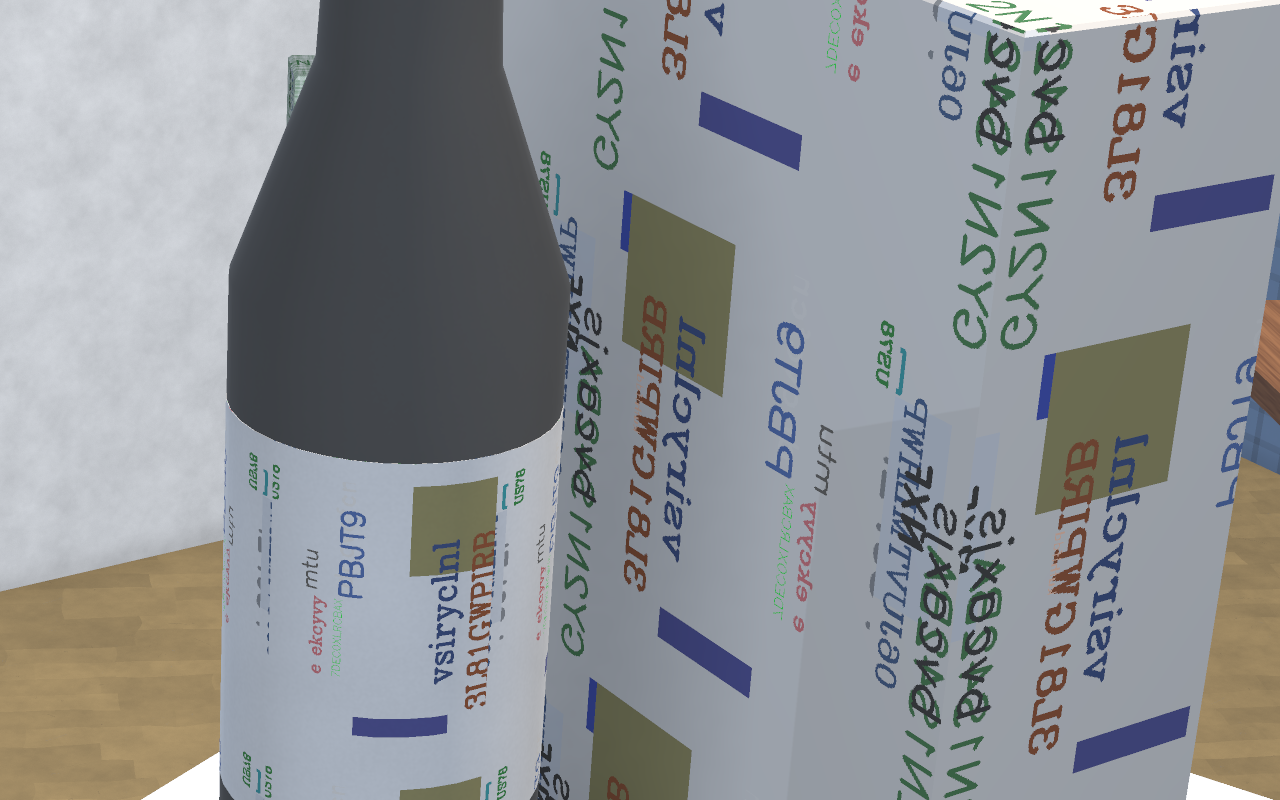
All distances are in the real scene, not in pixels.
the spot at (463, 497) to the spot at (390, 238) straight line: 0.048 m
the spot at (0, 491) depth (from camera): 3.677 m
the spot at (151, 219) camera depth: 3.676 m
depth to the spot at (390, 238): 0.484 m
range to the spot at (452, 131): 0.485 m
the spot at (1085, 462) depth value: 0.485 m
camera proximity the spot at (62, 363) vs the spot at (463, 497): the spot at (463, 497)
